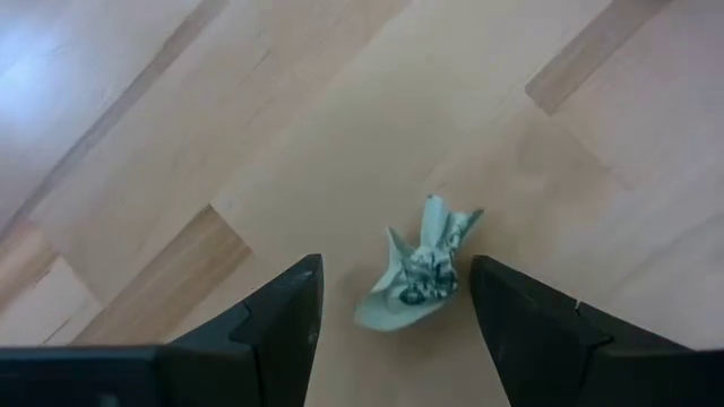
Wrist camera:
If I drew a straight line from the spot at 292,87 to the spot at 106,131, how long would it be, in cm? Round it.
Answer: 7 centimetres
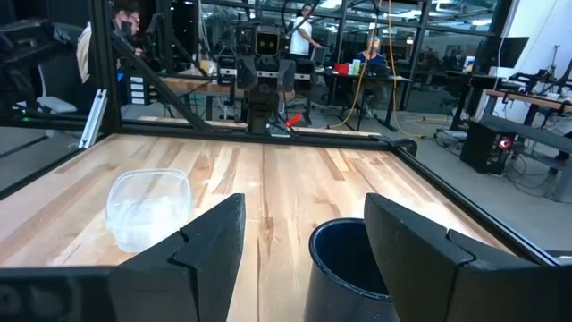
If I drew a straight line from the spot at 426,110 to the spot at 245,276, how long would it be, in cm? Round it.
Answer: 488 centimetres
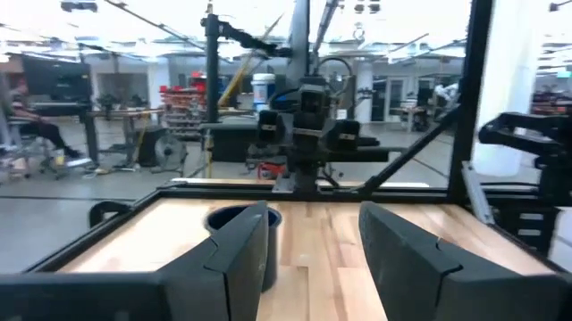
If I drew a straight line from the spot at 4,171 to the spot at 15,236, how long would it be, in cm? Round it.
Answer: 190 centimetres
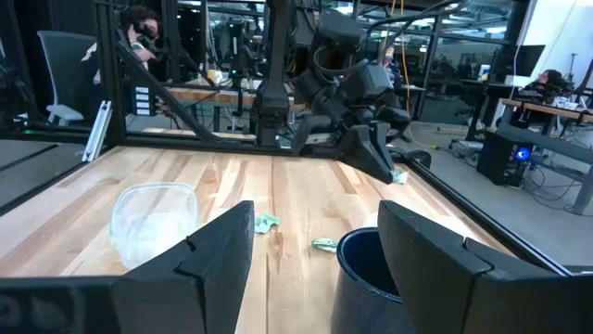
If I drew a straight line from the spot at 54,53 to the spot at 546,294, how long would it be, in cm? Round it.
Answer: 222 centimetres
